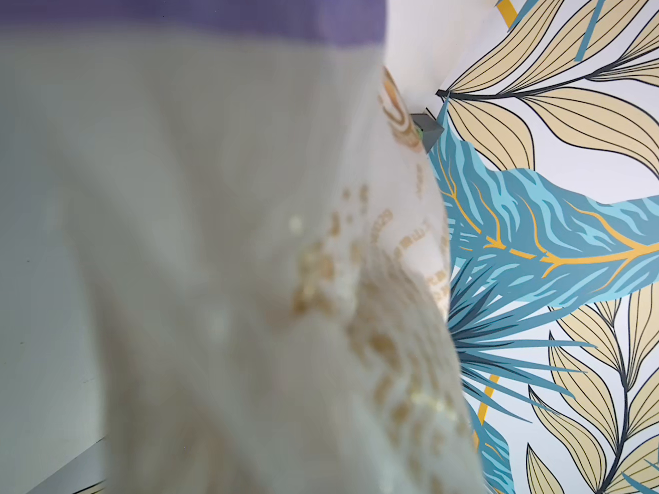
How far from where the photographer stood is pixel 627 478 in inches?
24.52

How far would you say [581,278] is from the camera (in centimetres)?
56.0

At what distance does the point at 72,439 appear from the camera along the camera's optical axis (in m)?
0.40

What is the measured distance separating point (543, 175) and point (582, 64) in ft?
0.52

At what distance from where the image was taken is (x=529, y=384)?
66.2 cm

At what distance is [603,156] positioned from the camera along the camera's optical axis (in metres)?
0.49

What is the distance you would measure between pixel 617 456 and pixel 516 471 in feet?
0.62

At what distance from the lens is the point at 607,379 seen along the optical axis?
591mm

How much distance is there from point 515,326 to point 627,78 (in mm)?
419

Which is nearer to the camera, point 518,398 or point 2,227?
point 2,227

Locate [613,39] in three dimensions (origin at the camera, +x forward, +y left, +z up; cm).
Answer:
(44.3, -40.3, 27.5)

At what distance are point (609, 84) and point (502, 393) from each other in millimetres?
555

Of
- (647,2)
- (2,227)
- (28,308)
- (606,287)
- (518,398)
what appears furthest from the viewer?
(518,398)

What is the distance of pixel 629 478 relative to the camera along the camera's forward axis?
0.62 m

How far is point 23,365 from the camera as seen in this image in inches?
9.82

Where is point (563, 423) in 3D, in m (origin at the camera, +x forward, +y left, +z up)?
(0.653, -0.450, -0.313)

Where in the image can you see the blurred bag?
(236, 238)

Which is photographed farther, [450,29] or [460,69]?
[460,69]
